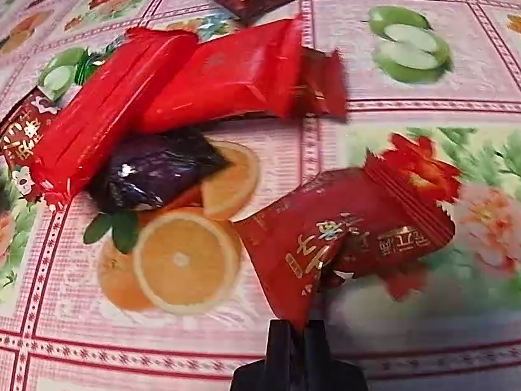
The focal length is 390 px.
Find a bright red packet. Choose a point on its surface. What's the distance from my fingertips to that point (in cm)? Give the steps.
Where the fingertips would meet: at (292, 336), depth ≈ 12.9 cm
Bright red packet: at (350, 221), depth ≈ 13.2 cm
Ahead = object depth - fingertip depth = 13.2 - 12.9 = 0.3 cm
Right of the fingertips ≈ 2.0 cm
Down from the fingertips ≈ -3.9 cm
Distance = √(ahead² + right² + down²) = √(0.3² + 2.0² + (-3.9)²) = 4.4 cm
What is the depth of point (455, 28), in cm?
21.4
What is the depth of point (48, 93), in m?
0.228
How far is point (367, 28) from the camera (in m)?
0.219
